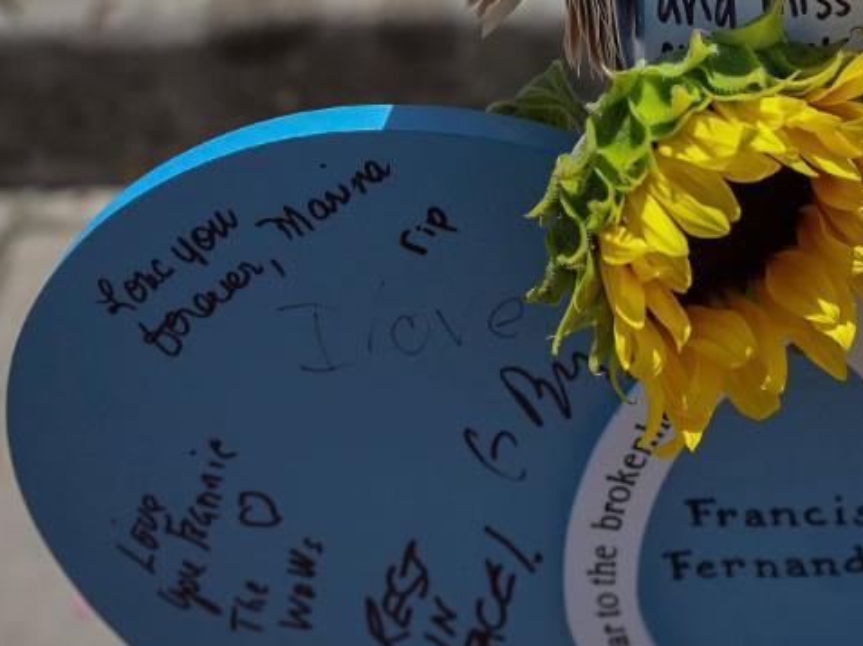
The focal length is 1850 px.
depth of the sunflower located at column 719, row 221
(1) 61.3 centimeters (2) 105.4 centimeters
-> (1)
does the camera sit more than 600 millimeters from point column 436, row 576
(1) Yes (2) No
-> (1)
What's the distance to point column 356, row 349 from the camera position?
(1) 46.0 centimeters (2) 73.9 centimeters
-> (2)
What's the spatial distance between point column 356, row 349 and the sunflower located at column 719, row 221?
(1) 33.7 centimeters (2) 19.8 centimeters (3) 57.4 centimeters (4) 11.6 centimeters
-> (2)
